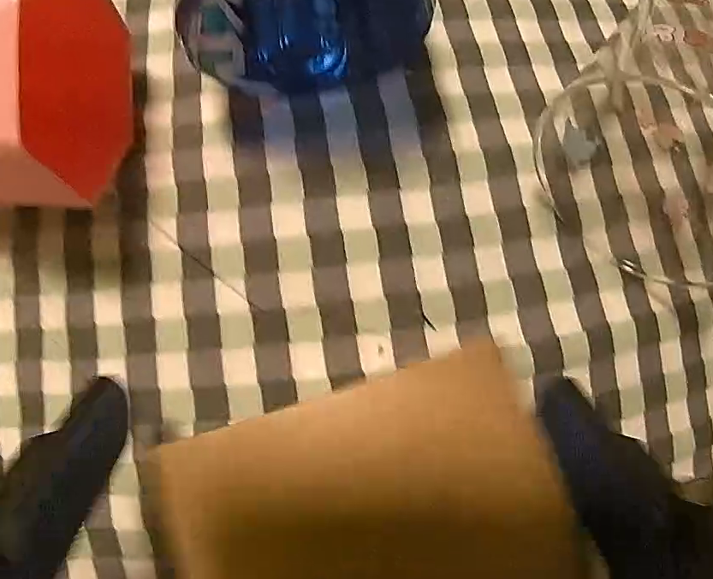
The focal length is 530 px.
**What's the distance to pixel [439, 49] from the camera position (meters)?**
0.160

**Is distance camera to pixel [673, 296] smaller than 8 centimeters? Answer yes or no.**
no

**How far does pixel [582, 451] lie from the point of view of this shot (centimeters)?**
9.2

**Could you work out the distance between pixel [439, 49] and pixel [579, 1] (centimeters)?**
6.9

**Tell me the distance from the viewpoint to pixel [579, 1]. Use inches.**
6.7

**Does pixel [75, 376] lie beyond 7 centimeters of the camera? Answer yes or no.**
yes

